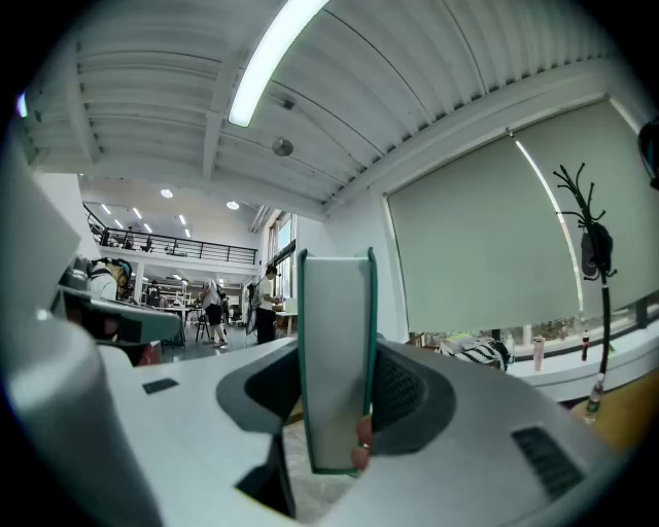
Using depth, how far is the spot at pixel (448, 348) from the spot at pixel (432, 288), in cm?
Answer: Roughly 71.9 cm.
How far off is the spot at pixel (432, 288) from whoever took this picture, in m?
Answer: Depth: 1.475 m.
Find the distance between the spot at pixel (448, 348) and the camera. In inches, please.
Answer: Maybe 34.8 in.
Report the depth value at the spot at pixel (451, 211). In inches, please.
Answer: Somewhere near 53.6 in.
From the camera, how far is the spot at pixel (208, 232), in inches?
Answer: It's 221.4 in away.
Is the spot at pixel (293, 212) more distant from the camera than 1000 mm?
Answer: Yes.
